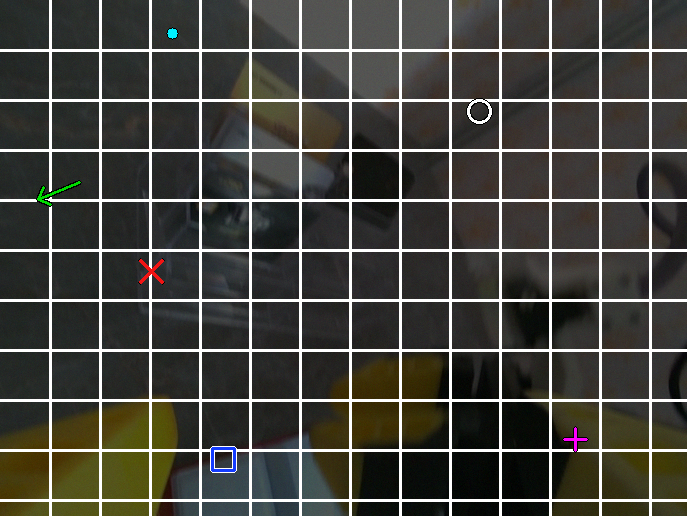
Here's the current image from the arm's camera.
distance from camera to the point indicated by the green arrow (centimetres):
22.3
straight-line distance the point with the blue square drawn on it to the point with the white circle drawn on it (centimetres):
82.5
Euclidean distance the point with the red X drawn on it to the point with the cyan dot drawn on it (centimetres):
25.1
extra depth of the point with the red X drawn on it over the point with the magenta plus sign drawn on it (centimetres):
18.9
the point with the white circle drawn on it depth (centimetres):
85.7
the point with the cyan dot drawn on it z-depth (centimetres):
38.3
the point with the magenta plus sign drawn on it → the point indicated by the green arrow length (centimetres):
25.9
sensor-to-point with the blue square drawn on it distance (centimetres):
23.7
